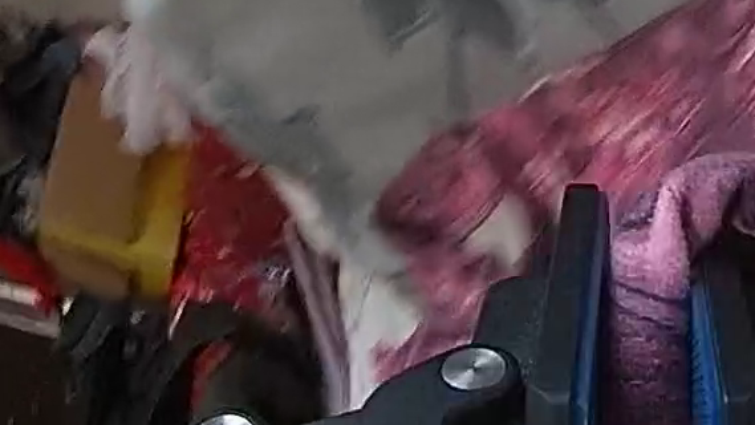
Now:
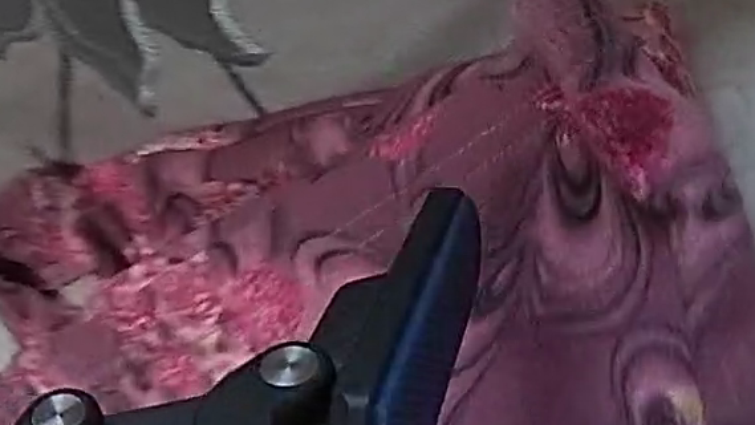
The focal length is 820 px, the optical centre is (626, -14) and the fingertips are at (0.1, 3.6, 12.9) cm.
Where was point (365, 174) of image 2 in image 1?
[701, 63]
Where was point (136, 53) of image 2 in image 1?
[509, 16]
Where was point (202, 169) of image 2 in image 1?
[577, 92]
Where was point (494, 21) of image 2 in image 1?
out of view
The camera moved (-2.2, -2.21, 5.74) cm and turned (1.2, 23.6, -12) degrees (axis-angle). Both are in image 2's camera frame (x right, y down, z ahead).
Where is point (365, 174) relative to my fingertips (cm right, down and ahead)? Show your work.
Same point in image 1: (701, 63)
Lens distortion: too large to triangulate
Depth by eye ≈ 16.7 cm
Right of the camera ≈ -5.6 cm
Down from the camera ≈ 4.1 cm
Offset = (right, down, depth) - fingertips = (-5.6, 4.1, 16.7) - (0.1, 3.6, 12.9) = (-5.7, 0.5, 3.8) cm
Is that point where the fingertips would close? no
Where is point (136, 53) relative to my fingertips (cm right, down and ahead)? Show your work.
Same point in image 1: (509, 16)
Lens distortion: too large to triangulate
Depth by eye ≈ 18.7 cm
Right of the camera ≈ -12.9 cm
Down from the camera ≈ 1.8 cm
Offset = (right, down, depth) - fingertips = (-12.9, 1.8, 18.7) - (0.1, 3.6, 12.9) = (-13.0, -1.8, 5.8) cm
Is that point where the fingertips would close? no
